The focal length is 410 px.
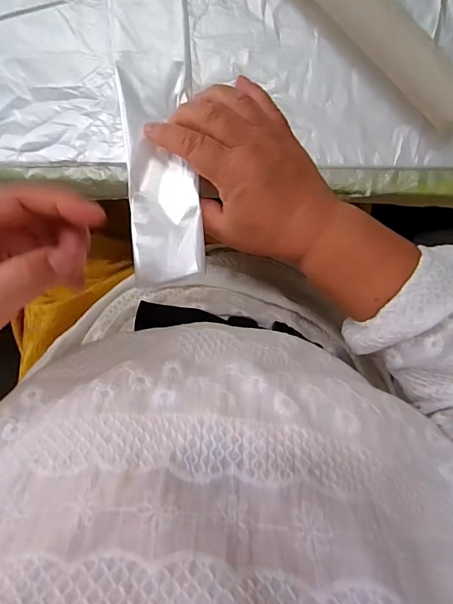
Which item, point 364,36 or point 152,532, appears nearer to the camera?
point 152,532

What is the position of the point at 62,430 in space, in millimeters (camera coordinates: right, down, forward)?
(-93, 73, 235)

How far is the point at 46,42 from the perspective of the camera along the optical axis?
1.089 ft

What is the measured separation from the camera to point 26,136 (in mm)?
338

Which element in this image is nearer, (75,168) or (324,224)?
(324,224)

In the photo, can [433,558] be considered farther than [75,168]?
No

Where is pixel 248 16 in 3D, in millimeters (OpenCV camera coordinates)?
(18, -240, 347)

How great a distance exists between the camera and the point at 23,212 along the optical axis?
0.234 m

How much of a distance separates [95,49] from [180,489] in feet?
1.099

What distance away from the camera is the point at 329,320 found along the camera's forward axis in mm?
421

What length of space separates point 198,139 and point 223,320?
0.152 m

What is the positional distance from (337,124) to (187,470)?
31.2 cm

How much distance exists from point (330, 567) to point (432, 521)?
0.220 feet

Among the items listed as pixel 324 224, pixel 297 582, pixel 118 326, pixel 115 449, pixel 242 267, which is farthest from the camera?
pixel 242 267

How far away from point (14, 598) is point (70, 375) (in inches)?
5.86

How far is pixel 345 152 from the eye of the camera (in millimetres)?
369

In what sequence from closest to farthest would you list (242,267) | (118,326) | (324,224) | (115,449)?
1. (115,449)
2. (324,224)
3. (118,326)
4. (242,267)

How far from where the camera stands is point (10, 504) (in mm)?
207

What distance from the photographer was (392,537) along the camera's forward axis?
0.621 ft

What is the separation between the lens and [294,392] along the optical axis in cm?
25.2

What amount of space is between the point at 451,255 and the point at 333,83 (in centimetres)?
17.9

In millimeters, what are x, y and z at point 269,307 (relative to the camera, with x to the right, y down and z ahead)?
(41, 6, 397)

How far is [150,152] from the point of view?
347 millimetres
